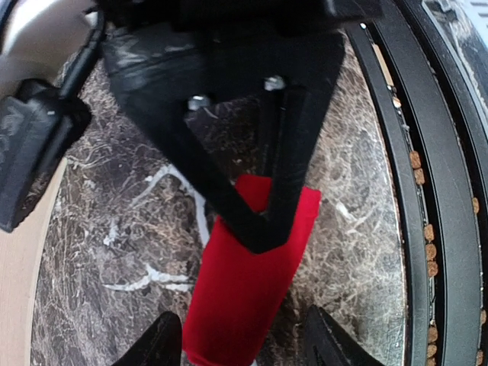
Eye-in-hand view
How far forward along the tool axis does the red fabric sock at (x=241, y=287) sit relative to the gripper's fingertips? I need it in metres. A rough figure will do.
The red fabric sock at (x=241, y=287): 0.01 metres.
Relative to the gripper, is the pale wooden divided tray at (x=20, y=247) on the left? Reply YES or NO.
YES
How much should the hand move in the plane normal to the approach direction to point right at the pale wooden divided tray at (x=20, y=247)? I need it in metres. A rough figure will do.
Move the gripper 0.19 metres to the left and 0.04 metres down.
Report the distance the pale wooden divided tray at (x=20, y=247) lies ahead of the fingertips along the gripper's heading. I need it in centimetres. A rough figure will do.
About 7 centimetres along the axis.
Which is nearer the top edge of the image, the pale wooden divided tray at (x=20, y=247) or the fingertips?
The pale wooden divided tray at (x=20, y=247) is closer to the top edge than the fingertips.
